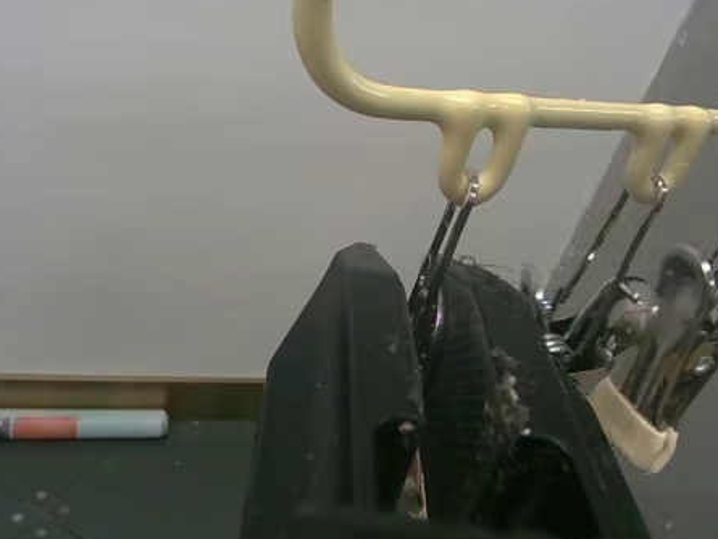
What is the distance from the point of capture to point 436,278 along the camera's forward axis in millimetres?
92

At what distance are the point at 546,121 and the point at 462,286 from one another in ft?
0.157

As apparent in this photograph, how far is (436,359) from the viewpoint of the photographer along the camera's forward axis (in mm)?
81

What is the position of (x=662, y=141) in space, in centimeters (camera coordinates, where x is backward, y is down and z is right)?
(-14.6, -3.0, 7.0)

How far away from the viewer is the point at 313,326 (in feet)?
0.248

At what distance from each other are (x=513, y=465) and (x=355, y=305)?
2.4 cm

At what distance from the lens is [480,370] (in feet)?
0.234

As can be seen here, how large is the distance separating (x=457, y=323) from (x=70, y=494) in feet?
3.220

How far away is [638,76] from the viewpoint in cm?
80.2

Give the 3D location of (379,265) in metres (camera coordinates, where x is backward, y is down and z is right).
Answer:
(-0.085, -0.001, 0.003)

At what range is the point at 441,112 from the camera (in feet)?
0.339

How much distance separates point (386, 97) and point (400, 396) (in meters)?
0.054

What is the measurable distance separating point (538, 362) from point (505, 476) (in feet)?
0.043

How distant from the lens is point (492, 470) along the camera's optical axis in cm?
6.6

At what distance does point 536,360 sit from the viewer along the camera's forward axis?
0.072m

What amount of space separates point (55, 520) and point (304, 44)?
95.1 centimetres

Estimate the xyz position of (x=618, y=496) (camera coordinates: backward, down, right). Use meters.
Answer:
(-0.063, 0.022, 0.025)

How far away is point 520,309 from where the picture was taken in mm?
80
